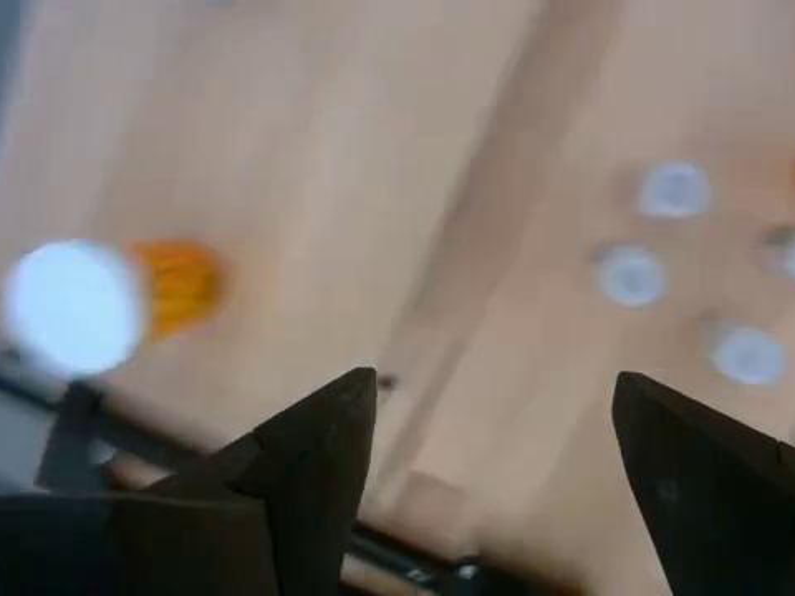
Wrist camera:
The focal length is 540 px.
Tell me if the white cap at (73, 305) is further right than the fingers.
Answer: No
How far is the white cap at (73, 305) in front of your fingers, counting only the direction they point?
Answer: 6.7cm
